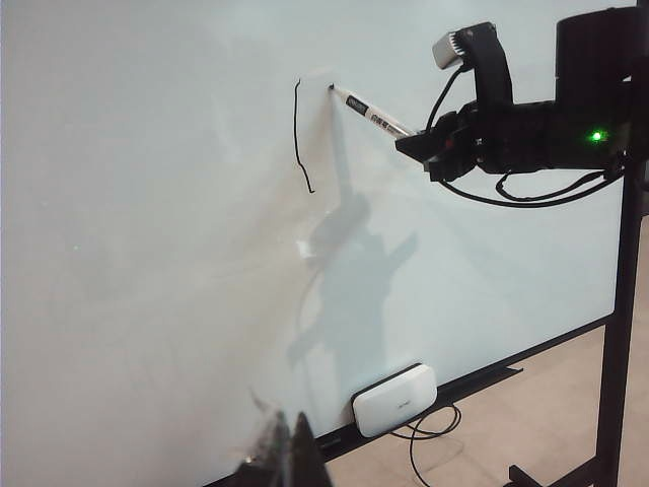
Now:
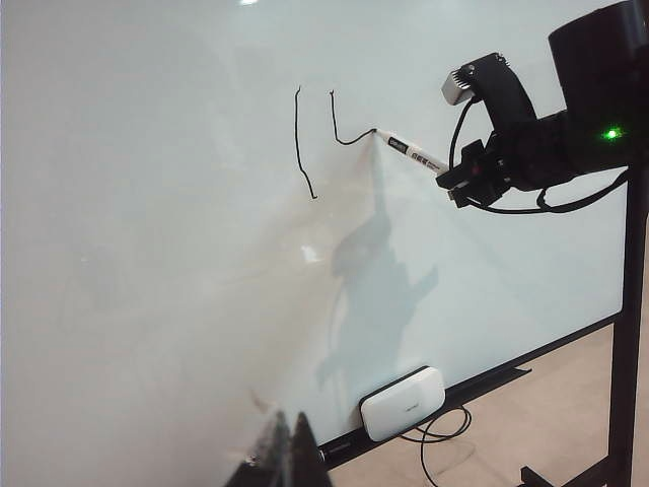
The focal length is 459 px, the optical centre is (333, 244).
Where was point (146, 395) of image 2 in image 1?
[136, 386]
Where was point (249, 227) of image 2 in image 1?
[245, 220]
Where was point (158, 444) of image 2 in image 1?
[148, 436]
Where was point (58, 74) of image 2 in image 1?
[53, 59]
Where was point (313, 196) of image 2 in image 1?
[311, 190]
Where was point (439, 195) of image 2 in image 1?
[436, 192]
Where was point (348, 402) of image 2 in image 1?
[339, 398]
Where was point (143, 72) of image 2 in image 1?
[140, 59]
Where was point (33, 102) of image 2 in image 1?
[28, 87]
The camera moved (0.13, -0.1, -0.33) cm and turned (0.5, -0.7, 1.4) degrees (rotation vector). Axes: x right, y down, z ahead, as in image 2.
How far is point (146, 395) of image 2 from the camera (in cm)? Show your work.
Same point in image 1: (136, 386)
Lens distortion: small
Corrected for the turn = (136, 386) rotated by (-0.5, 0.7, -1.4) degrees = (146, 394)
Parallax in y = 394 - 395 = -1 px, too small to triangulate
Depth ≈ 50.5 cm
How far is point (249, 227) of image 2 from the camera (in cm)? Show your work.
Same point in image 1: (245, 220)
Lens distortion: small
Corrected for the turn = (245, 220) rotated by (-0.5, 0.7, -1.4) degrees = (250, 226)
Parallax in x = 250 - 249 = 1 px, too small to triangulate
Depth ≈ 51.7 cm
